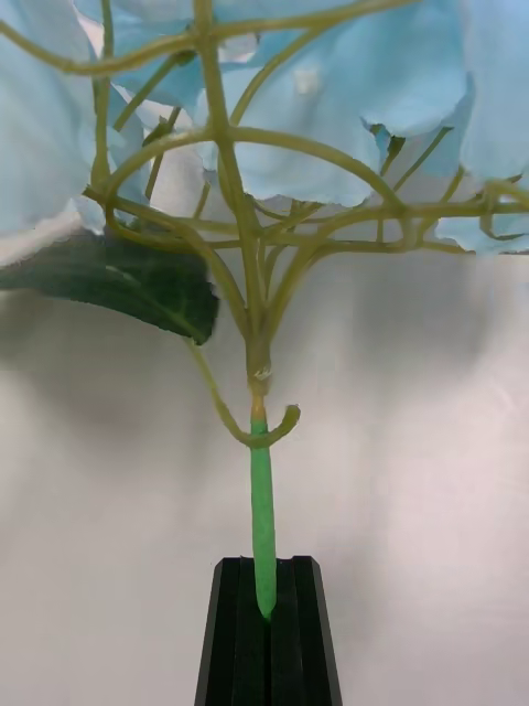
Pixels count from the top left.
the depth at the point at 162,660 in cm? Format: JSON -> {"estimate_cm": 14.4}
the depth at the point at 395,672 in cm? Format: JSON -> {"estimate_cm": 13.5}
the depth at the point at 380,653 in cm? Format: JSON -> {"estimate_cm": 13.4}
the depth at the point at 363,673 in cm? Format: JSON -> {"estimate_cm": 13.4}
the depth at the point at 413,629 in cm? Format: JSON -> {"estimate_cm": 13.6}
how far is it the point at 162,660 to the point at 363,673
Give it in cm. Format: JSON -> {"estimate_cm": 6.6}
